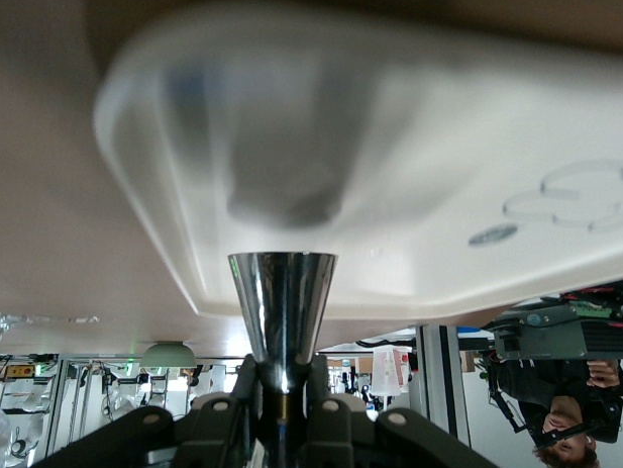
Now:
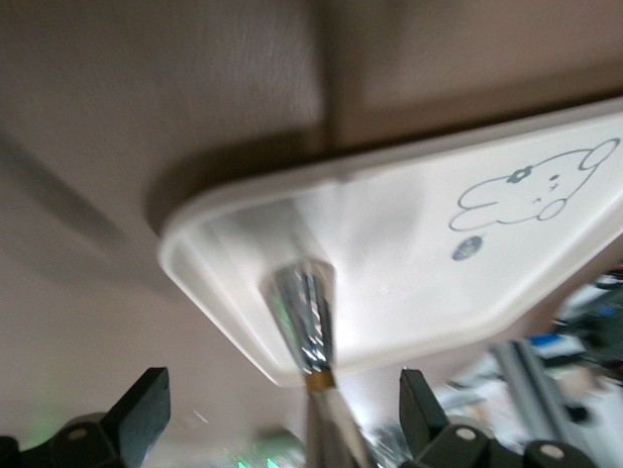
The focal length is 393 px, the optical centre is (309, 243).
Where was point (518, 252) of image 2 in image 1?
[530, 253]
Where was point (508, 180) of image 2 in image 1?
[622, 172]
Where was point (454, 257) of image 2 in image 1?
[472, 240]
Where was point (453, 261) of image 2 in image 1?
[467, 244]
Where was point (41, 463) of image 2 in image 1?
on the gripper
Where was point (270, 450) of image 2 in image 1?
[163, 361]
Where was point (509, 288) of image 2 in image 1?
[484, 283]
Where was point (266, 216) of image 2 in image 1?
[300, 105]
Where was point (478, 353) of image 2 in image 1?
[406, 326]
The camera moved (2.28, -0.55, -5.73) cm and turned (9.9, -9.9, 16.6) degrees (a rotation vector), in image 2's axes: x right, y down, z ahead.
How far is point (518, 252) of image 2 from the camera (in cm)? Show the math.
Match in image 1: (530, 253)
Lens distortion: small
Without the rotation = (530, 253) rotated by (-9.9, 9.9, -16.6) degrees = (634, 243)
Disparity in x = 634 − 518 = 116 px
Pixels from centre = 634 − 309 = 325 px
Depth = (focal length × move right − pixels from centre × move ahead) ÷ disparity = (393 × 2.28 − 325 × (-5.73)) ÷ 116 = (896.04 − (-1862.25)) ÷ 116 = 2758.29 ÷ 116 = 23.8 cm
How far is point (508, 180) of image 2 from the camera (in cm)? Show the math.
Match in image 1: (622, 172)
Lens distortion: small
Without the rotation = (622, 172) rotated by (-9.9, 9.9, -16.6) degrees = (705, 127)
Disparity in x = 705 − 508 = 197 px
Pixels from centre = 705 − 309 = 396 px
Depth = (focal length × move right − pixels from centre × move ahead) ÷ disparity = (393 × 2.28 − 396 × (-5.73)) ÷ 197 = (896.04 − (-2269.08)) ÷ 197 = 3165.12 ÷ 197 = 16.1 cm
